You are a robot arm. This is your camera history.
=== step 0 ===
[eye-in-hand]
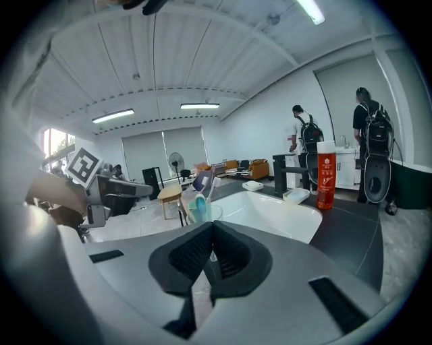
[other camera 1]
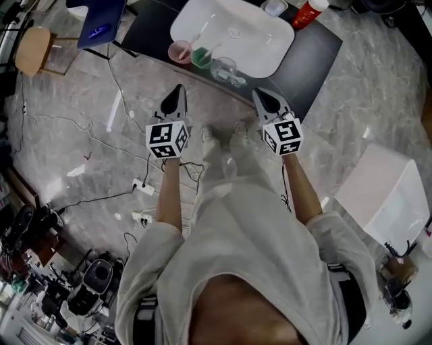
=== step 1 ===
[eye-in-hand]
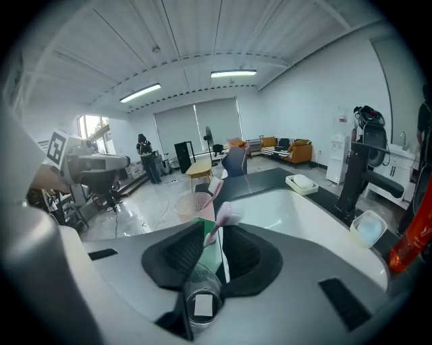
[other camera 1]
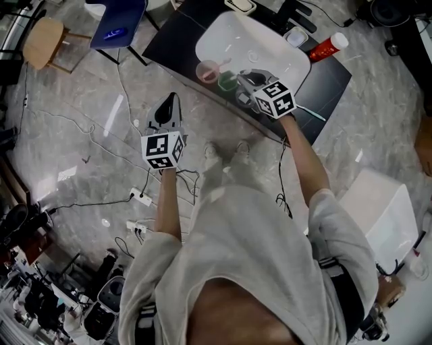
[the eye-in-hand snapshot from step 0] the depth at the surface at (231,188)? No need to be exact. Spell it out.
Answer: Two feet
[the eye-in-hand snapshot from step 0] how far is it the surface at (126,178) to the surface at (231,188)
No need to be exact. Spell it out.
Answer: Fifteen feet
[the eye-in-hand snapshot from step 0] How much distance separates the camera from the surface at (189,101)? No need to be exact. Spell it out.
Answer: Ten feet
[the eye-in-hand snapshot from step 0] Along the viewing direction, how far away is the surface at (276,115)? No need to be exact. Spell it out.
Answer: Eight feet
